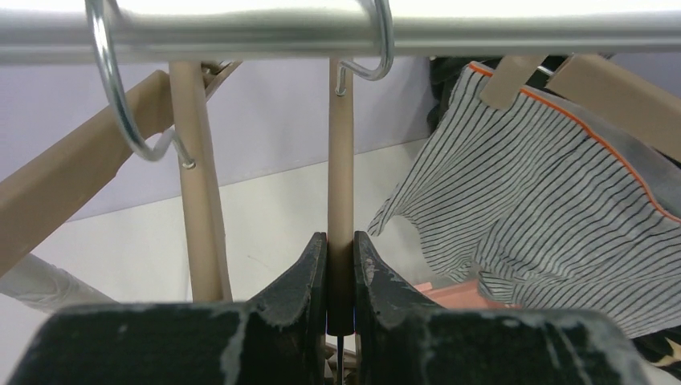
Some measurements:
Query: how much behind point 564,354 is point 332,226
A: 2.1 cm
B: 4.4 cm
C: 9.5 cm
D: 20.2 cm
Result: C
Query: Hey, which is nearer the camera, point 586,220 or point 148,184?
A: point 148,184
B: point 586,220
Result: B
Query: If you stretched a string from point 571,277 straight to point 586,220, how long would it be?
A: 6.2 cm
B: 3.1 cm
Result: A
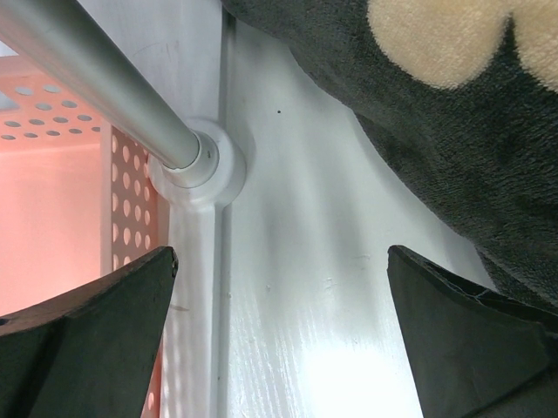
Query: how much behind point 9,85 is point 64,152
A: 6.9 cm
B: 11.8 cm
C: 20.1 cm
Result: A
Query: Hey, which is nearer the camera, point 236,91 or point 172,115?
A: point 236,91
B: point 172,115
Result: B
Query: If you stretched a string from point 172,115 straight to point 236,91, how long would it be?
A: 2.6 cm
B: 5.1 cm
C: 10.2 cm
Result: C
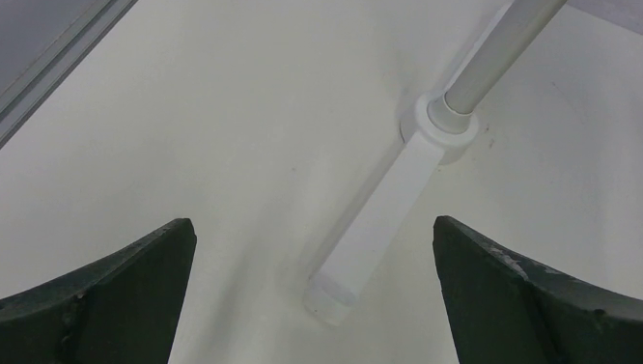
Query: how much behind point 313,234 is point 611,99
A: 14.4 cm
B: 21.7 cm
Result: A
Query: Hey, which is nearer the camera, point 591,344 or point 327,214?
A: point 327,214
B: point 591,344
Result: B
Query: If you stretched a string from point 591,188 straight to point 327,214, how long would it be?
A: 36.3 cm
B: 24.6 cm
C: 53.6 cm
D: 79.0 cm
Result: B
